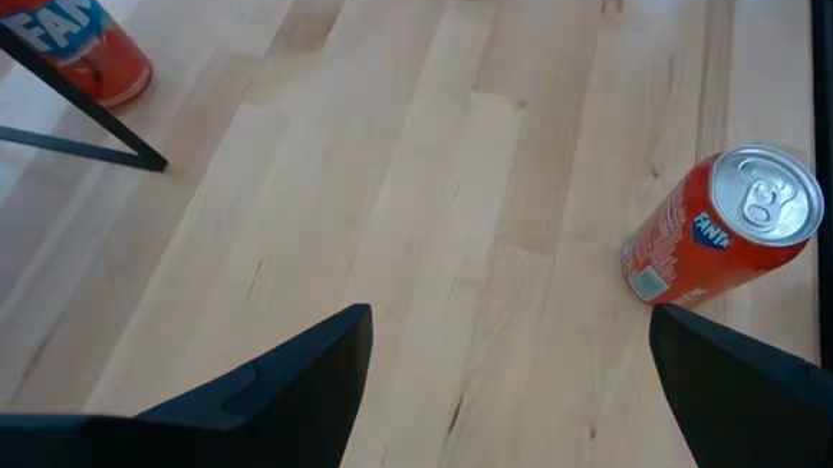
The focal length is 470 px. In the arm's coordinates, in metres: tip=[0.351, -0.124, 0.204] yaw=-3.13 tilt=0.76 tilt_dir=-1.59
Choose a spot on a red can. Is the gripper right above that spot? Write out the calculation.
Red can: pixel (724, 226)
Where the gripper would land: (472, 400)
Gap right in the picture ≈ 0.115 m
Gap up in the picture ≈ 0.067 m
Picture right, in the arm's axes = (cos(yaw), sin(yaw)) = (cos(-3.13), sin(-3.13)) = (-1.000, -0.012)
Picture up, in the arm's axes = (-sin(yaw), cos(yaw)) = (0.012, -1.000)
Move = gap right × picture right + gap up × picture up = 0.115 × (-1.000, -0.012) + 0.067 × (0.012, -1.000) = (-0.114, -0.068) m
Goal = tip + move = (0.351, -0.124) + (-0.114, -0.068) = (0.237, -0.192) m
Length of the move = √((-0.114)² + (-0.068)²) = 0.133 m
Lined up (within 0.02 m)? 0.133 ≥ 0.02, so no
